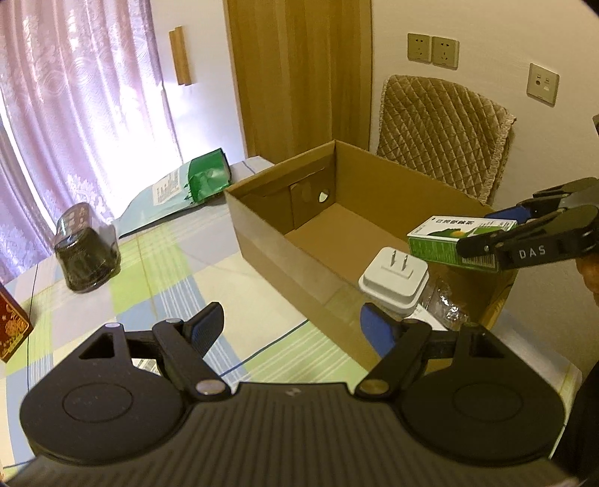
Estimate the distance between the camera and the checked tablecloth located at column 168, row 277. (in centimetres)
Roughly 41.4 cm from the viewpoint.
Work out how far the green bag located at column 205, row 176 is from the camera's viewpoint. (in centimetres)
About 52.3 cm.
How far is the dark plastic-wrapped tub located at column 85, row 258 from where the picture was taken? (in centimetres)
It's roughly 38.0 cm from the lens.
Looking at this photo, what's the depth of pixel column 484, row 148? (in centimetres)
Depth: 56.1 cm.
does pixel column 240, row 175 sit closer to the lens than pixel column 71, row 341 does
no
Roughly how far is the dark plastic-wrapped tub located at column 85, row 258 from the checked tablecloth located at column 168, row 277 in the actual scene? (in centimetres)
roughly 16.0 cm
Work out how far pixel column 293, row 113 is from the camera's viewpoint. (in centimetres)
Pixel column 293, row 113 sits about 71.1 cm away.
